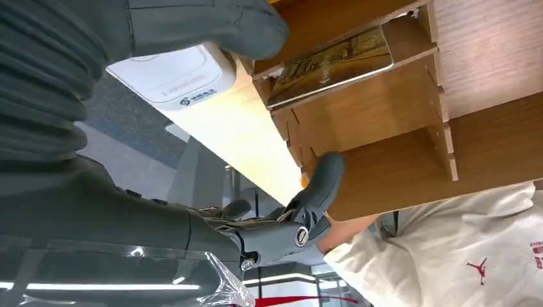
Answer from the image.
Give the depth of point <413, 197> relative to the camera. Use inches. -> 8 inches
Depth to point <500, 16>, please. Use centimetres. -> 17 centimetres
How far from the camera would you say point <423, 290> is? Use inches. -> 23 inches
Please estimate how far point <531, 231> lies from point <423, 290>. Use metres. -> 0.30 metres
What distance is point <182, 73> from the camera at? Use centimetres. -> 22 centimetres
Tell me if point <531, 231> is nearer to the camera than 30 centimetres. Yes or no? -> No
